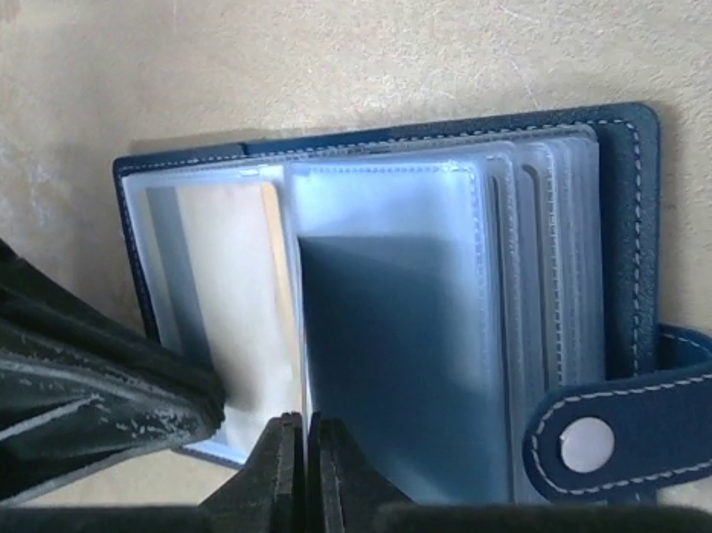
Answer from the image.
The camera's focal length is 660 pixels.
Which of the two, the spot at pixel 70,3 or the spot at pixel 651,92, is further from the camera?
the spot at pixel 70,3

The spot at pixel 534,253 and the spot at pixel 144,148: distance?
13.8 cm

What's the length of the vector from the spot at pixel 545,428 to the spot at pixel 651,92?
6.5 cm

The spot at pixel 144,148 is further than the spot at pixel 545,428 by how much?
9.8 cm

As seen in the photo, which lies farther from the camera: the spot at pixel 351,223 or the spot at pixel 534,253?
the spot at pixel 351,223

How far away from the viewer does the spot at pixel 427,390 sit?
13.7 cm

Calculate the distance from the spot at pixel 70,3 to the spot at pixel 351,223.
14.2 cm

